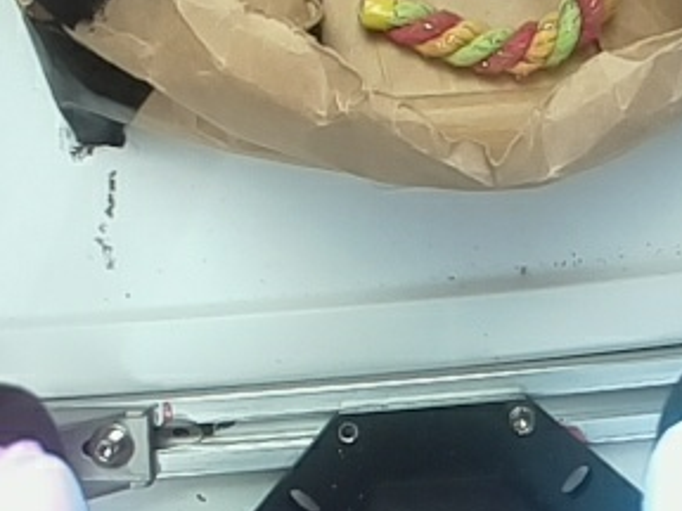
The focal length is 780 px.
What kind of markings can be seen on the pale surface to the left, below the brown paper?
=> There are small, dark, scribble-like marks on the pale surface.
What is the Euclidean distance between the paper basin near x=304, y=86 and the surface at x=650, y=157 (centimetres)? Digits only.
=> 16.7
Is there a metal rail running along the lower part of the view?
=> Yes, a silvery metal rail runs across the lower part of the view.
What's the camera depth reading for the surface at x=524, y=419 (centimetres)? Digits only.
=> 26.7
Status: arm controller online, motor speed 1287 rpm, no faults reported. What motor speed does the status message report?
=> The reported motor speed is 1287 rpm.
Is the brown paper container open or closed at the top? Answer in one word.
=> Open
